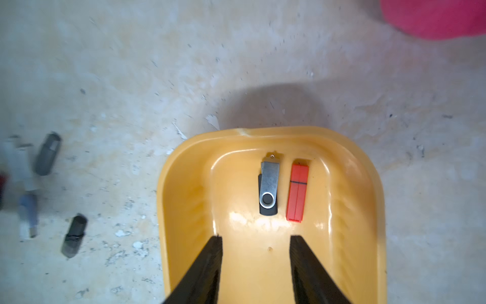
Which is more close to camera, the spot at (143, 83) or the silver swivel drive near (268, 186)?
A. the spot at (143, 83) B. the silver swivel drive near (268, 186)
B
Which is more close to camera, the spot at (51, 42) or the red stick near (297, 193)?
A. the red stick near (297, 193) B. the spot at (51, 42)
A
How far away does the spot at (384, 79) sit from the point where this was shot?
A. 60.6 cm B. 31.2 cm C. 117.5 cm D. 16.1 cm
D
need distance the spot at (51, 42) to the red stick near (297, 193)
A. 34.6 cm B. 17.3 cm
A
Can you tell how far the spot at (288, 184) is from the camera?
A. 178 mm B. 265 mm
A
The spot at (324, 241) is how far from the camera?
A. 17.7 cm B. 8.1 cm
A
